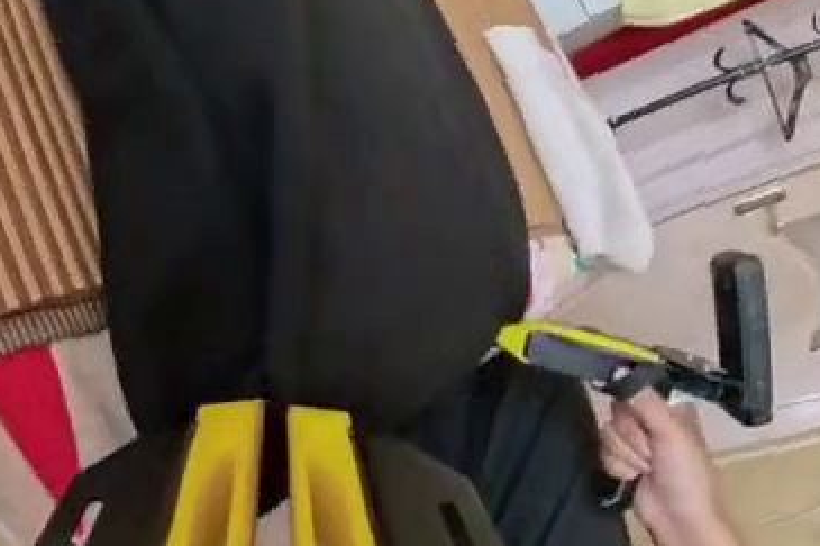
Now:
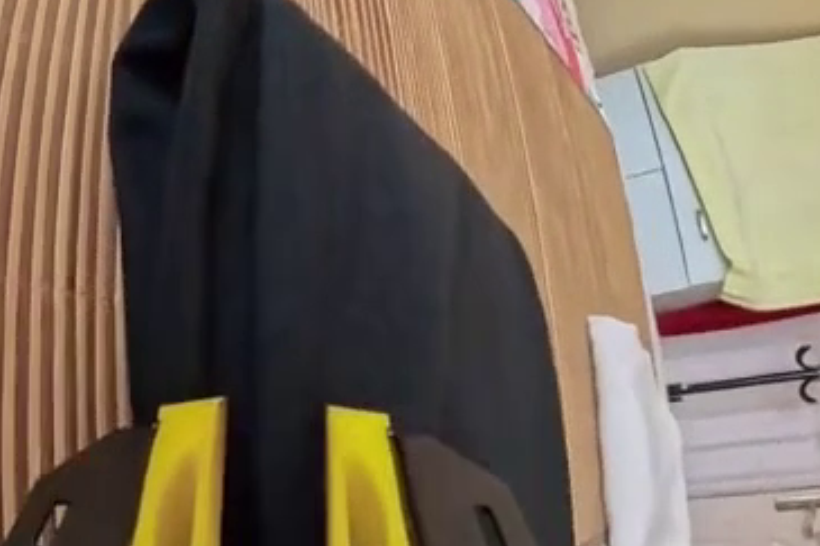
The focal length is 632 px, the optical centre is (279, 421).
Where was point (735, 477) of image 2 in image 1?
[687, 195]
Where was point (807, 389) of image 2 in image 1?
[733, 91]
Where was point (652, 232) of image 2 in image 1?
out of view
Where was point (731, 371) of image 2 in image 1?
[654, 94]
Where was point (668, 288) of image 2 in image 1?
[570, 27]
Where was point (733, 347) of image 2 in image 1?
[650, 71]
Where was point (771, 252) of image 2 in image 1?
out of view
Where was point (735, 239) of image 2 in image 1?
out of view
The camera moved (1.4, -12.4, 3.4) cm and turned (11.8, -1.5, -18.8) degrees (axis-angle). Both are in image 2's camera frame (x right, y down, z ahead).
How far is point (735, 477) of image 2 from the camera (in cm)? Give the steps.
Same point in image 1: (687, 195)
Lens distortion: too large to triangulate
Depth by eye ≈ 232.3 cm
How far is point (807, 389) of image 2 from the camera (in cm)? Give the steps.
Same point in image 1: (733, 91)
Lens distortion: too large to triangulate
Depth by eye ≈ 209.5 cm
